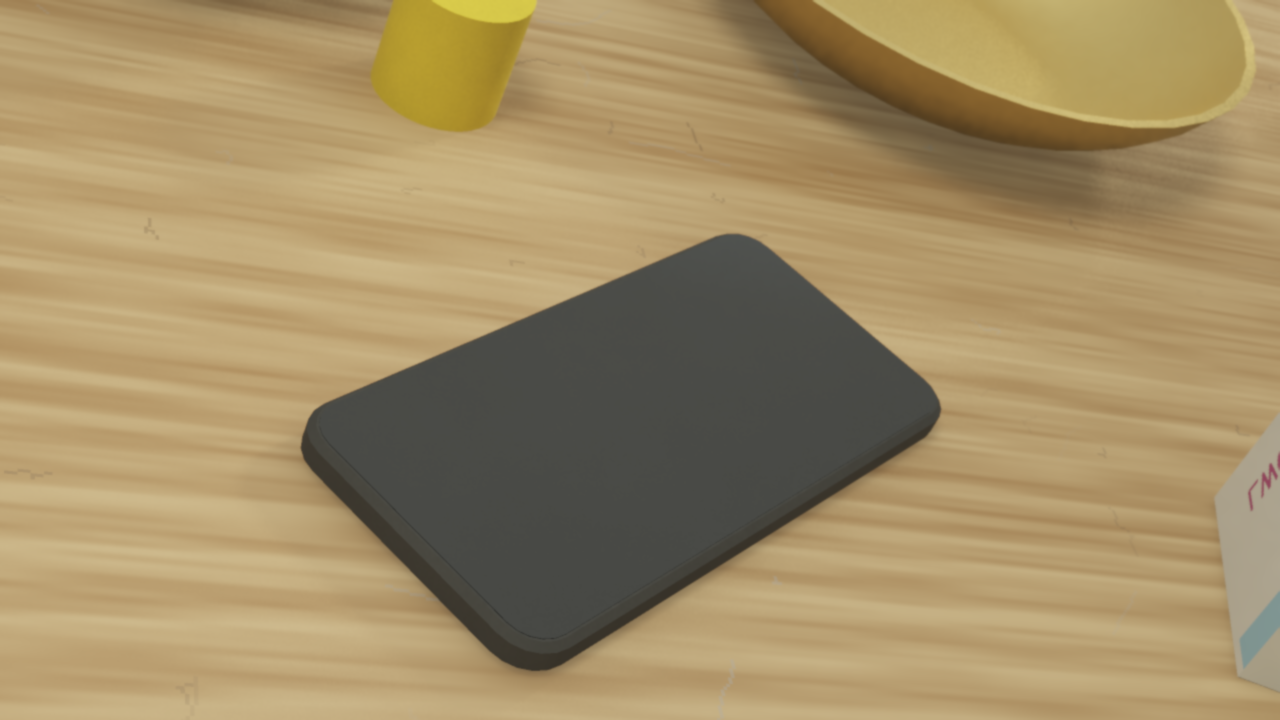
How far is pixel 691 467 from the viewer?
399 millimetres

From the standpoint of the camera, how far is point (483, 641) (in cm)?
35.3

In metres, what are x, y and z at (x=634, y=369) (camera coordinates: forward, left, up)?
(0.415, 0.001, -0.002)

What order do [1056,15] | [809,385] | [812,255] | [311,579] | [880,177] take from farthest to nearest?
[1056,15], [880,177], [812,255], [809,385], [311,579]

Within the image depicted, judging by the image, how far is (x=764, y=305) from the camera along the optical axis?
449mm

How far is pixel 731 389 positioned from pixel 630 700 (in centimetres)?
8.7

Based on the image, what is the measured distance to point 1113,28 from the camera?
613 millimetres

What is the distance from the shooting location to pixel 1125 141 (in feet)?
1.716

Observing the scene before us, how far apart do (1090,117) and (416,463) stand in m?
0.224

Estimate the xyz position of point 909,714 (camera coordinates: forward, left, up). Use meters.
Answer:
(0.380, -0.052, -0.069)

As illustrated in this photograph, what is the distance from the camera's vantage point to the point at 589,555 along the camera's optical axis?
14.56 inches

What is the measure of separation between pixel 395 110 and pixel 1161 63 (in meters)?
0.252

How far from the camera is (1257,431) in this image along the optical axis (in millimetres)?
497

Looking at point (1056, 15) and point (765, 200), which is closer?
point (765, 200)

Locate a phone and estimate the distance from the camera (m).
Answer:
(617,444), 0.396 m

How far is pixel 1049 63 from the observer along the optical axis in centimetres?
60.1

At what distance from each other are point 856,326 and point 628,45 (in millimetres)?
120

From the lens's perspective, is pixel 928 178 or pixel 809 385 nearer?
pixel 809 385
